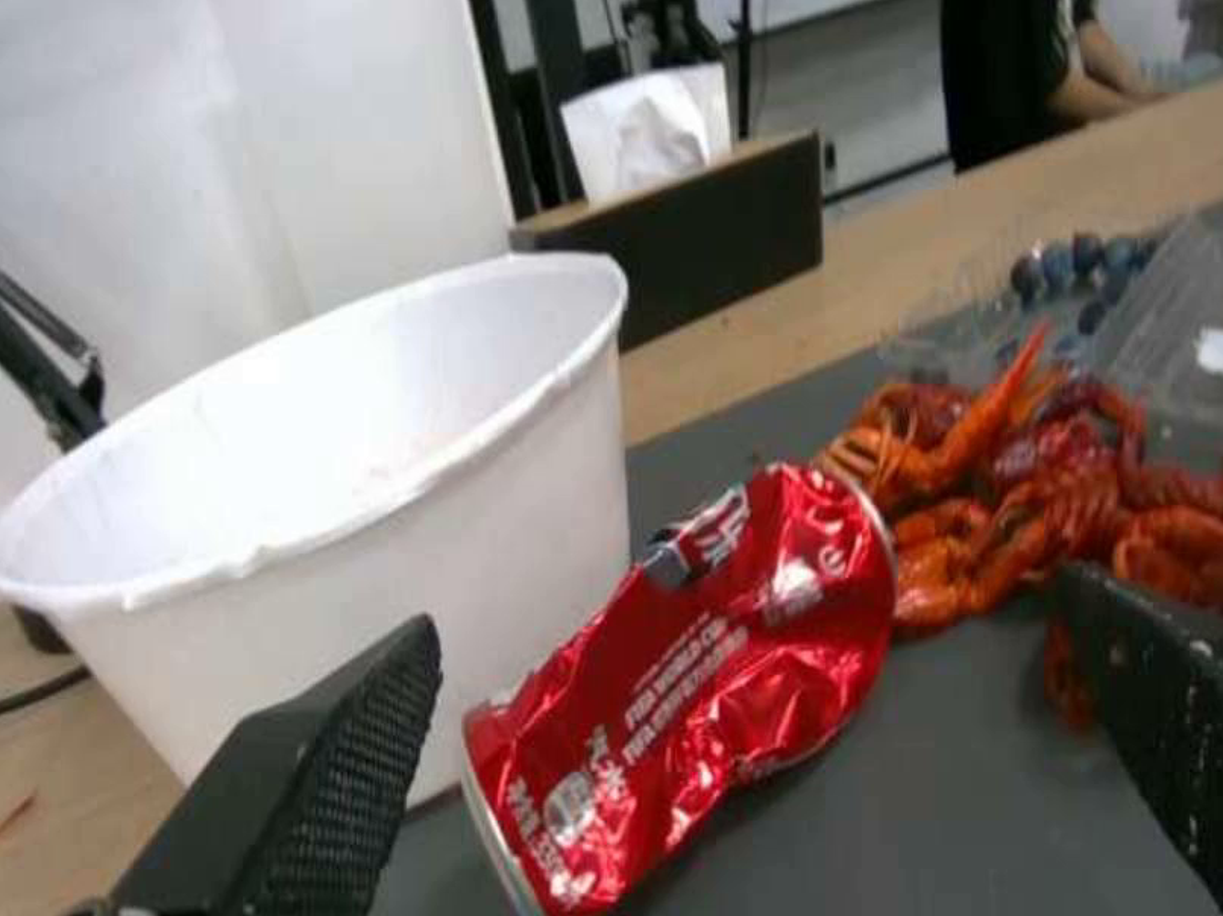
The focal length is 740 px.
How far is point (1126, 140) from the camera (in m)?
0.67
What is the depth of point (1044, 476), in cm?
25.0
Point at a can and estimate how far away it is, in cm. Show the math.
Position in the image: (680, 702)
Endpoints: (489, 855), (883, 520)
Apparent size = √((883 − 489)² + (855 − 520)²) = 517 px
Real size ≈ 12.8 cm
Depth = focal length × real size / apparent size = 740 × 12.8 / 517 = 18.3 cm
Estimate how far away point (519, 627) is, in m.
0.24
